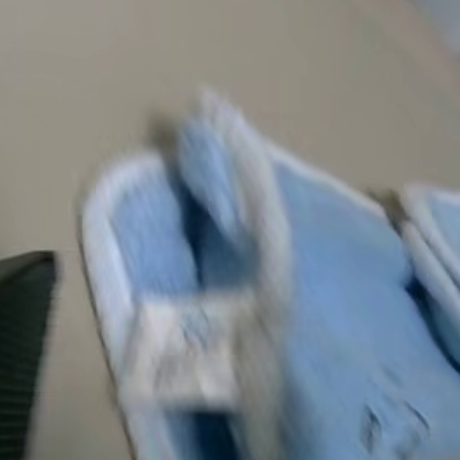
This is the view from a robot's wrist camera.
Query: Would you mind estimating how wide the small white label is, in inches? No need to be exact. Just the number.
Result: 1
Query: How far off is the small white label from whoever took this picture, in inches? No need to be exact. Just the number.
Result: 6
